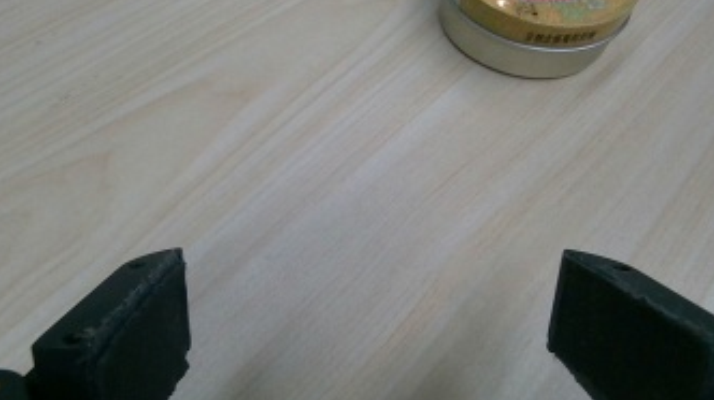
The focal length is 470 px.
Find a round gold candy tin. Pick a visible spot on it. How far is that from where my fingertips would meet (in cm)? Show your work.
Where the fingertips would meet: at (371, 272), depth ≈ 11.2 cm
Round gold candy tin: at (536, 33), depth ≈ 15.8 cm
Forward = object depth − fingertip depth = 15.8 − 11.2 = 4.6 cm
Right of the fingertips ≈ 6.1 cm
Down from the fingertips ≈ -7.9 cm
Total distance = √(forward² + right² + down²) = √(4.6² + 6.1² + (-7.9)²) = 11.0 cm
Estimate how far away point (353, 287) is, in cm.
13.5
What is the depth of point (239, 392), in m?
0.121
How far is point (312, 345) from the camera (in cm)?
12.7
